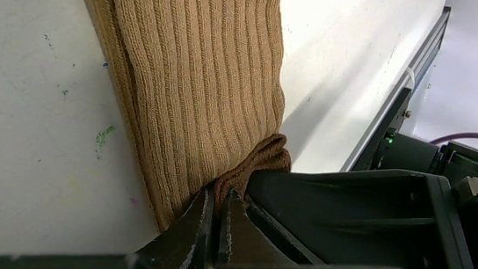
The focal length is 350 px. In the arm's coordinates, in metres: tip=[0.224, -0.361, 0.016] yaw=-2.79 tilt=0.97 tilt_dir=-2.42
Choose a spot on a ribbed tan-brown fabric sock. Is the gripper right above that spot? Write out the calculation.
Ribbed tan-brown fabric sock: at (186, 18)
Where the gripper would land: (206, 187)
Gap right in the image ~ -0.011 m
Gap up in the image ~ 0.074 m
Image right, in the arm's axes = (cos(yaw), sin(yaw)) = (cos(-2.79), sin(-2.79)) = (-0.939, -0.344)
Image up, in the arm's axes = (-sin(yaw), cos(yaw)) = (0.344, -0.939)
Move = gap right * image right + gap up * image up = -0.011 * (-0.939, -0.344) + 0.074 * (0.344, -0.939) = (0.036, -0.066) m
Target = tip + move = (0.224, -0.361) + (0.036, -0.066) = (0.260, -0.427) m
Length of the move = sqrt(0.036**2 + (-0.066)**2) = 0.075 m
Lined up (within 0.02 m)? 0.075 >= 0.02, so no
